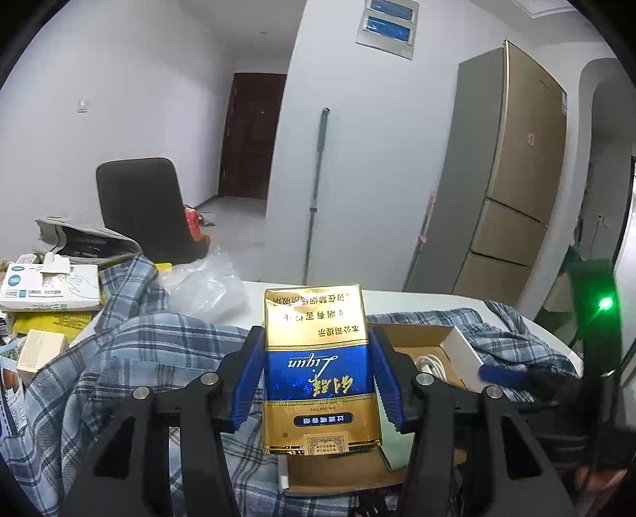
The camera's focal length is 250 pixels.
Q: Which object has the greater depth, the tall fridge near (512, 175) or the black chair near (143, 207)?
A: the tall fridge
Q: Which object has the greater depth, point (333, 85) or point (277, 252)?
A: point (277, 252)
Q: Which object has the greater depth, point (231, 247) or point (240, 208)?
A: point (240, 208)
Q: Which object has the greater depth, point (452, 191) or point (298, 335)?
A: point (452, 191)
Q: distance from the black chair near (143, 207) to the tall fridge near (512, 175), in centimetres?
A: 141.0 cm
